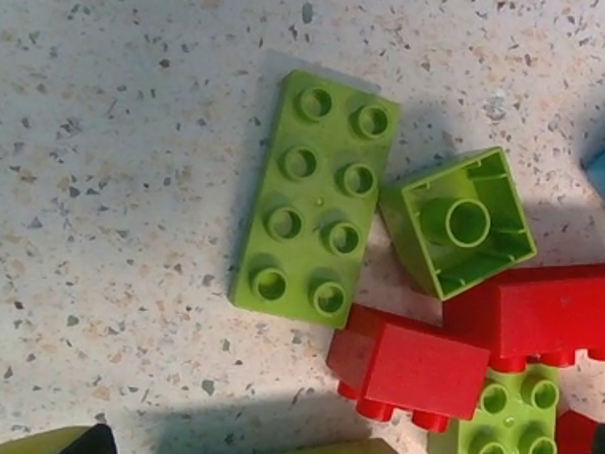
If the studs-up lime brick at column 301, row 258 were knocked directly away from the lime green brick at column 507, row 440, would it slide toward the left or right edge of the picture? left
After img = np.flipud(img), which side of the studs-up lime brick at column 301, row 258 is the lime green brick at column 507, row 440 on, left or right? right
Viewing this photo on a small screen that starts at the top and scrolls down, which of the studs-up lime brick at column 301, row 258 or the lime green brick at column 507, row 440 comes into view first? the studs-up lime brick
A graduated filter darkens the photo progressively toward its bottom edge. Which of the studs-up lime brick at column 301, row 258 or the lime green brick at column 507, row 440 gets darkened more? the lime green brick
